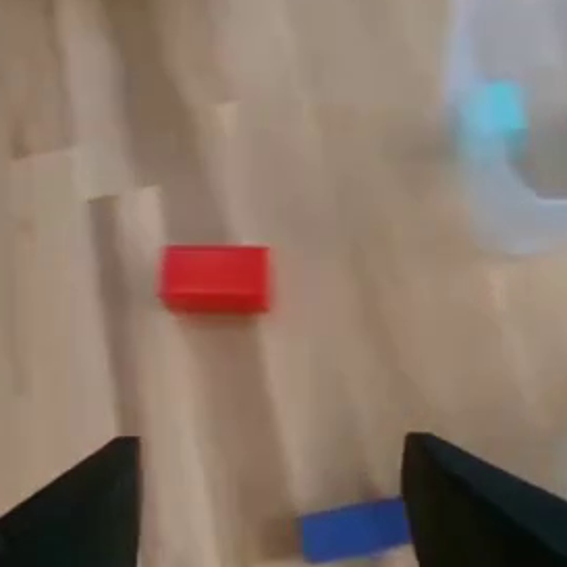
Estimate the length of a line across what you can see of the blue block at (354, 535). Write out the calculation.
True size ≈ 2.4 cm
Endpoints: (350, 507), (358, 556)
Size in pixels = √((358 - 350)² + (556 - 507)²) = 50 px
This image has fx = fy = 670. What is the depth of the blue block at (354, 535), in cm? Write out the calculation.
Distance = focal length × true size / size in pixels = 670 × 2.4 / 50 = 32.2 cm
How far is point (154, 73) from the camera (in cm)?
43.4
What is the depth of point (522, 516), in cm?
7.5
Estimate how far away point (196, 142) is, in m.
0.42
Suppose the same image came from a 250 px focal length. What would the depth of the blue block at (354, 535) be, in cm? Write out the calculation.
Distance = focal length × true size / size in pixels = 250 × 2.4 / 50 = 12.0 cm
